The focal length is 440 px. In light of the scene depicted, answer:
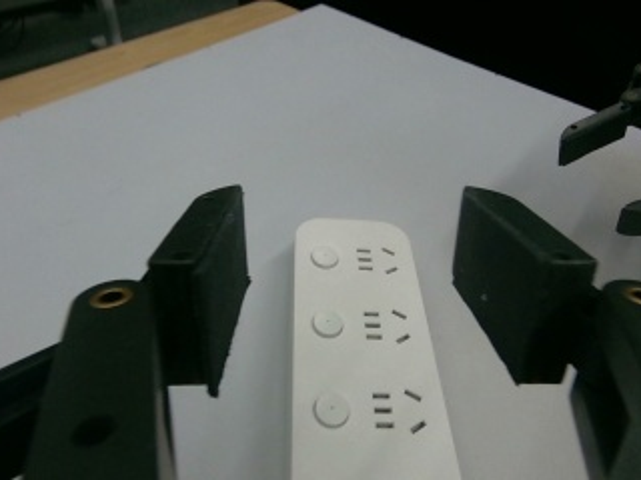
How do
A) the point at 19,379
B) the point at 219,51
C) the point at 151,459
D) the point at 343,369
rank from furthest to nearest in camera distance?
the point at 219,51 > the point at 343,369 > the point at 19,379 > the point at 151,459

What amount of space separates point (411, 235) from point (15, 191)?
0.897 feet

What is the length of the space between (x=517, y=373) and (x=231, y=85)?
0.40 metres

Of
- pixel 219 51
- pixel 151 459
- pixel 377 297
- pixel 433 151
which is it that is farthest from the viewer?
pixel 219 51

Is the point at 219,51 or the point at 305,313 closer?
the point at 305,313

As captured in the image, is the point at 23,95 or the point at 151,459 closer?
the point at 151,459

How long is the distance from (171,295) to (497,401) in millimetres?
204

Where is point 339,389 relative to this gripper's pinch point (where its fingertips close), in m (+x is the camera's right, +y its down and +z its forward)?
(0.003, 0.070, 0.083)

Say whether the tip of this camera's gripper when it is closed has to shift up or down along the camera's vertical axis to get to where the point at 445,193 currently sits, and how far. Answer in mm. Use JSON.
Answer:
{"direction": "up", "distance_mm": 32}

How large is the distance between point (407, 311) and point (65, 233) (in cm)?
21.6

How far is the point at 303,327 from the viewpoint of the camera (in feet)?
0.69

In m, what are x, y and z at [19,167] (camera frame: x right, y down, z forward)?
(-0.218, -0.053, 0.313)

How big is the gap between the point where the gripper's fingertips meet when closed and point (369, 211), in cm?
21.0

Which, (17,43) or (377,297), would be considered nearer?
(377,297)

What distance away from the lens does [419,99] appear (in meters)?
0.43

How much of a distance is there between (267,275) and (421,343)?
0.337 ft

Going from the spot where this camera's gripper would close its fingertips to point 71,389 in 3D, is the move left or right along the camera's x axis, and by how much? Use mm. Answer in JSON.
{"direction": "left", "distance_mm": 37}

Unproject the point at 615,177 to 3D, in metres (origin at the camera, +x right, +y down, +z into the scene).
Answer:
(0.254, -0.054, 0.369)

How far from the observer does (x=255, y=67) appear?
0.45 m

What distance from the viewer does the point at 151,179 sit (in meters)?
0.32

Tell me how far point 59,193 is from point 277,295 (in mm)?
173

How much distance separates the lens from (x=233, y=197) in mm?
101

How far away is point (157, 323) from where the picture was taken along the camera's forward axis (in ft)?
0.25

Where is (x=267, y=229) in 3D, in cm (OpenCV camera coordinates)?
(-3.6, -0.7, 29.3)

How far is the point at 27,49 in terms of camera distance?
1.42m

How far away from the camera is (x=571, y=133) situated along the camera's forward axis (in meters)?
0.25

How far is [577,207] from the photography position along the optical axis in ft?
1.11
